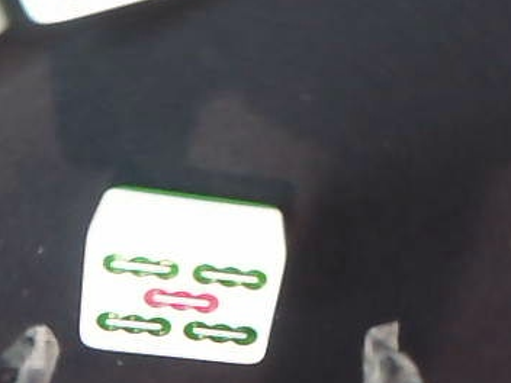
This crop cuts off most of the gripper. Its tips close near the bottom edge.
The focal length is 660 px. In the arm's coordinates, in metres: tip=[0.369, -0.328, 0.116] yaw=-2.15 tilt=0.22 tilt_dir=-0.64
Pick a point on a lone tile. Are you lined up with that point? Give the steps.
Lone tile: pixel (185, 274)
Spot straight below the gripper: (225, 171)
Gap right in the picture ≈ -0.007 m
Gap up in the picture ≈ -0.017 m
Picture right, in the arm's axes = (cos(yaw), sin(yaw)) = (cos(-2.15), sin(-2.15)) = (-0.547, -0.837)
Picture up, in the arm's axes = (-sin(yaw), cos(yaw)) = (0.837, -0.547)
Move = gap right × picture right + gap up × picture up = -0.007 × (-0.547, -0.837) + (-0.017) × (0.837, -0.547) = (-0.010, 0.015) m
Target = tip + move = (0.369, -0.328) + (-0.010, 0.015) = (0.359, -0.313) m
Distance to move = √((-0.010)² + 0.015²) = 0.018 m
Lined up (within 0.02 m)? 0.018 < 0.02, so yes
